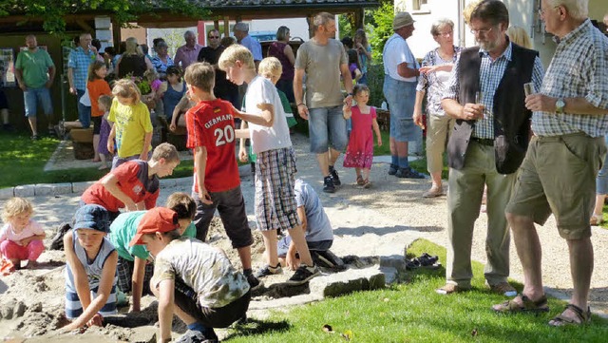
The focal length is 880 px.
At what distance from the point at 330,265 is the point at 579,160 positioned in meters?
2.77

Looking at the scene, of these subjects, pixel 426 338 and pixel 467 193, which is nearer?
pixel 426 338

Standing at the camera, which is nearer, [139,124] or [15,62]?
[139,124]

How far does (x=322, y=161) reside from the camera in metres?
11.1

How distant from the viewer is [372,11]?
45125 mm

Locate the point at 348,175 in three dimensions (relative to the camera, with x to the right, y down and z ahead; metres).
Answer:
(0.64, 0.05, 12.72)

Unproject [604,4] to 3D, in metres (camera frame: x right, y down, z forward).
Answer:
(7.29, -4.05, 21.41)

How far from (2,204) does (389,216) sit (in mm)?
5190

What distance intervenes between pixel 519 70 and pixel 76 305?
11.7 feet

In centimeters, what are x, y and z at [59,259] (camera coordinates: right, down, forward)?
(-236, 85, 854)

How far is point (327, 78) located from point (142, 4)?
10.4m

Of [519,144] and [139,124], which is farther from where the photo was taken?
[139,124]

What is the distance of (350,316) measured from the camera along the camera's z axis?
576 centimetres

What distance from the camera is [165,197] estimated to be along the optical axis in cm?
1141

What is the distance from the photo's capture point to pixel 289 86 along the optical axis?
18.2m

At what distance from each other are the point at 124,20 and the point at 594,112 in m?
14.4

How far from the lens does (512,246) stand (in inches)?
314

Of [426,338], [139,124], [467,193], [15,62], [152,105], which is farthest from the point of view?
[15,62]

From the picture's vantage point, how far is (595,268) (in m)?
7.07

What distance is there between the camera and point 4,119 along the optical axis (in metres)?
20.4

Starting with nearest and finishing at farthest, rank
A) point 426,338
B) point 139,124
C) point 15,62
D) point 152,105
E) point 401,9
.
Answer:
point 426,338 < point 139,124 < point 152,105 < point 15,62 < point 401,9

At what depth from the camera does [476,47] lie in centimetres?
605

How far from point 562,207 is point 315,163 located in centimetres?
870
